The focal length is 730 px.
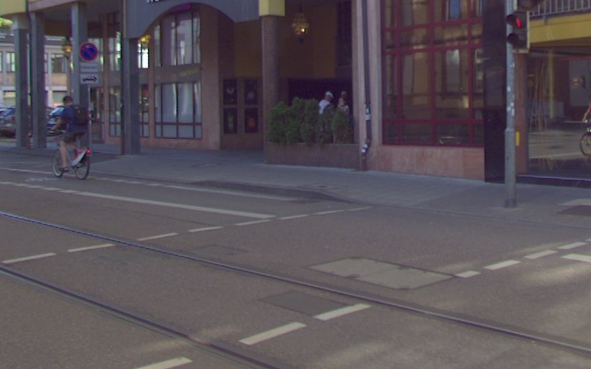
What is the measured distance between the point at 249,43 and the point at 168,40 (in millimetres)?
3386

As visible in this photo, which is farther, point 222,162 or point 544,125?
point 222,162

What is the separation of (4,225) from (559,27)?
8467 millimetres

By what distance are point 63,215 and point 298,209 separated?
3.32m

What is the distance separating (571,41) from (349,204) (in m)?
4.79

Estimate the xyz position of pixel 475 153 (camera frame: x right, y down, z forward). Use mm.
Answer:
(3275, -533, 12982)

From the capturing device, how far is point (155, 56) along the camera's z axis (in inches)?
1079

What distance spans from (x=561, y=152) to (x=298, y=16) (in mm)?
11647

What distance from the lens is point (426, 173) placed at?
45.8 feet

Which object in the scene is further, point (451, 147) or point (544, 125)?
point (451, 147)

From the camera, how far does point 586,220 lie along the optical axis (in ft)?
29.9

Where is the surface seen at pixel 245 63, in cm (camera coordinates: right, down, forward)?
(-166, -400, 2485)

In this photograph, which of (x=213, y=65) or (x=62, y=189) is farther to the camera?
(x=213, y=65)

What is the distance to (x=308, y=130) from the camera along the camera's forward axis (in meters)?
16.5

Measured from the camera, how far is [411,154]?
14.2 meters

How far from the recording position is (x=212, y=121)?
24.5m

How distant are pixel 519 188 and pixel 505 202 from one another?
137 centimetres

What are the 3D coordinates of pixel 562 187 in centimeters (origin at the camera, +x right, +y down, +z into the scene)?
(438, 6, 1156)

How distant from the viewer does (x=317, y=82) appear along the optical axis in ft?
96.8

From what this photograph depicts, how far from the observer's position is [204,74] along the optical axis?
2483 cm

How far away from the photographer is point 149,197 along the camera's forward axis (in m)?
13.3

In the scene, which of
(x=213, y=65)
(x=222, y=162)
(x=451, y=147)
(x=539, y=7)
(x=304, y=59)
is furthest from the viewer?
(x=304, y=59)

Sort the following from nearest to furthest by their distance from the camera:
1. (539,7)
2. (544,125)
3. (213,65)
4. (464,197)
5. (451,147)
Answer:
(539,7) < (464,197) < (544,125) < (451,147) < (213,65)
